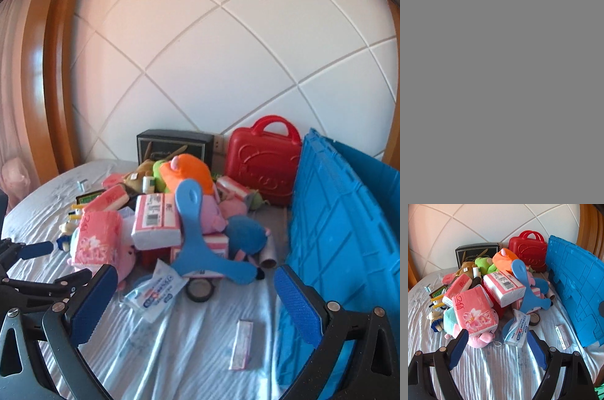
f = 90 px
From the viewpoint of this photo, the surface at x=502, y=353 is 0.252 m away.
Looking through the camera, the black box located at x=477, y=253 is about 0.493 m away.
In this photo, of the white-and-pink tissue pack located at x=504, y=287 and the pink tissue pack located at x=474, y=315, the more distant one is the white-and-pink tissue pack.
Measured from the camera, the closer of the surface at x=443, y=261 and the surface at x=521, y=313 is the surface at x=521, y=313.
